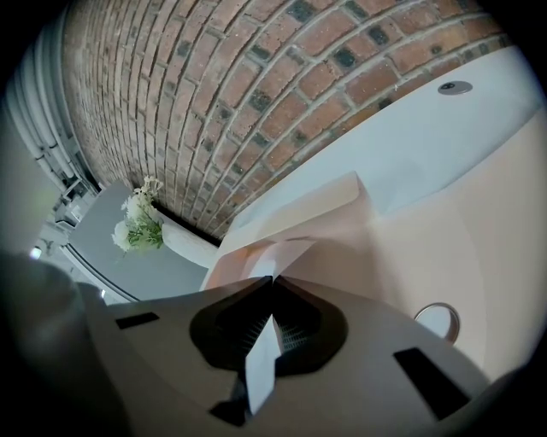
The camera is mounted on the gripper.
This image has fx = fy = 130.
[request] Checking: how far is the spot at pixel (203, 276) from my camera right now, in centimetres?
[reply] 67.8 centimetres
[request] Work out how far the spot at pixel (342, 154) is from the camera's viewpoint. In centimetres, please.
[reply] 20.0 centimetres
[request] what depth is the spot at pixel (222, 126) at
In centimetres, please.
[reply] 28.1 centimetres
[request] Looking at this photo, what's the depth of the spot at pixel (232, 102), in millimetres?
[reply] 230 millimetres
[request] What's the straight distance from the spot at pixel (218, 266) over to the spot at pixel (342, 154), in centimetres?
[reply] 27.0 centimetres
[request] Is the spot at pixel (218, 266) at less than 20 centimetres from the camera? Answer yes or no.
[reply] Yes
